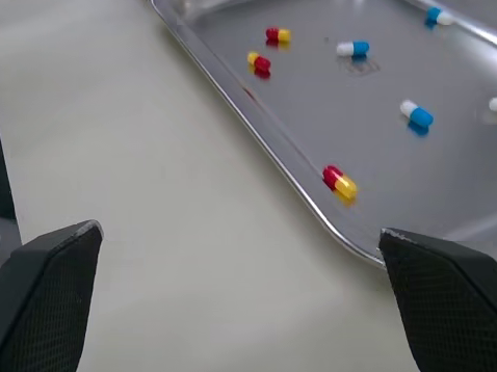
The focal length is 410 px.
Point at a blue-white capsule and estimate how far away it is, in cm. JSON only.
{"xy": [440, 16], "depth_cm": 27.9}
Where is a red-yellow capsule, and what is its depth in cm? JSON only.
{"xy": [273, 33], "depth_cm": 28.5}
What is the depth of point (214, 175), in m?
0.211
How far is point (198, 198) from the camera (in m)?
0.201
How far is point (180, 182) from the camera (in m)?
0.211
